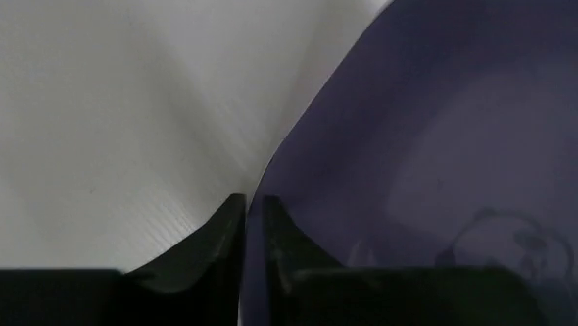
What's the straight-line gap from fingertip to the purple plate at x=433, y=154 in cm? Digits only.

7.3

